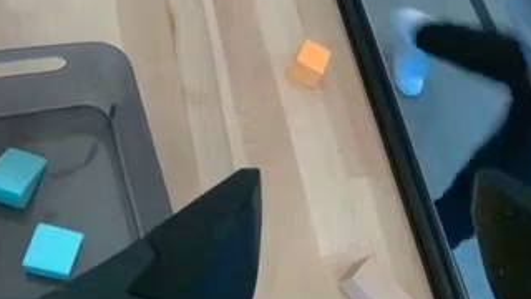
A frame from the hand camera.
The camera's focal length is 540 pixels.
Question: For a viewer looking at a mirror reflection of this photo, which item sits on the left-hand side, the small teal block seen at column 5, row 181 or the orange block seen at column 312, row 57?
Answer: the orange block

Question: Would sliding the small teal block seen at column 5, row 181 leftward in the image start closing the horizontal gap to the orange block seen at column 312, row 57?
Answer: no

